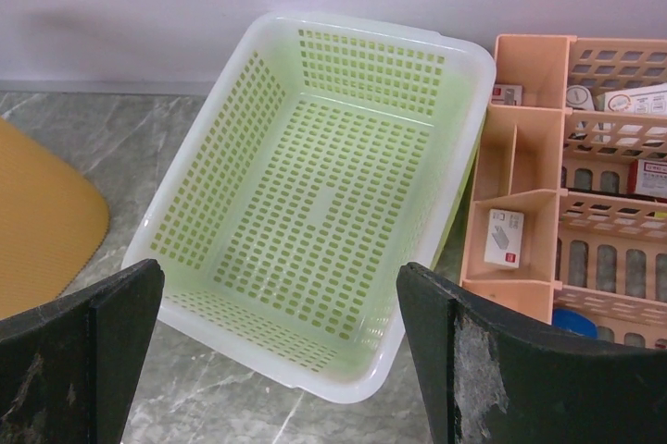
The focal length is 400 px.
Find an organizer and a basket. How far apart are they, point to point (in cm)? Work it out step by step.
Organizer: at (597, 270), depth ≈ 39.0 cm
Basket: at (308, 196), depth ≈ 47.5 cm
Offset across the image ≈ 29.1 cm
Depth offset = 47.5 - 39.0 = 8.5 cm
Distance = √(offset across the image² + depth offset²) = √(29.1² + 8.5²) = 30.3 cm
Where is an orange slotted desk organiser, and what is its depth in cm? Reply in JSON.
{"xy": [2, 216], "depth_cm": 39.4}
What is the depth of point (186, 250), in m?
0.443
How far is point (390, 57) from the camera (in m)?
0.424
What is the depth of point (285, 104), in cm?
51.3
